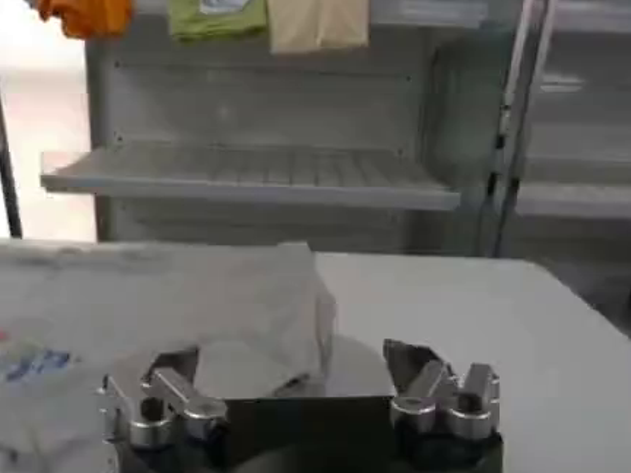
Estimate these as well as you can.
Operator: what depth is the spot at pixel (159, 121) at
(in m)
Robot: I'd estimate 1.353 meters.
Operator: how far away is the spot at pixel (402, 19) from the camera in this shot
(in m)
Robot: Roughly 0.962 meters.
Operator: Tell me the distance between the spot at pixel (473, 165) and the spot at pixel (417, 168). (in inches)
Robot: Close to 9.5 inches.
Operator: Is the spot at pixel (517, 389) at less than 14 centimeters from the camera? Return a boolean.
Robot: false
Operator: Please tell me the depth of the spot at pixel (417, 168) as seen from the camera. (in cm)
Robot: Approximately 126.1 centimeters.
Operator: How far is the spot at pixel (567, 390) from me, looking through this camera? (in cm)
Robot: I'd estimate 32.4 centimeters.
